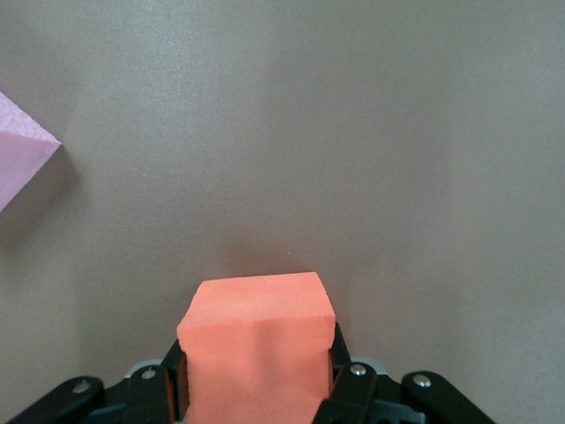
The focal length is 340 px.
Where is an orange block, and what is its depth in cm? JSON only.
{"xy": [256, 335], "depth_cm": 12.3}
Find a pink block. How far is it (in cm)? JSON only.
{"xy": [26, 145], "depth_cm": 15.2}
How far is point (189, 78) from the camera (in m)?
0.175
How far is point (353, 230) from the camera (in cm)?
18.7
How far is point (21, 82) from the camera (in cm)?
17.0
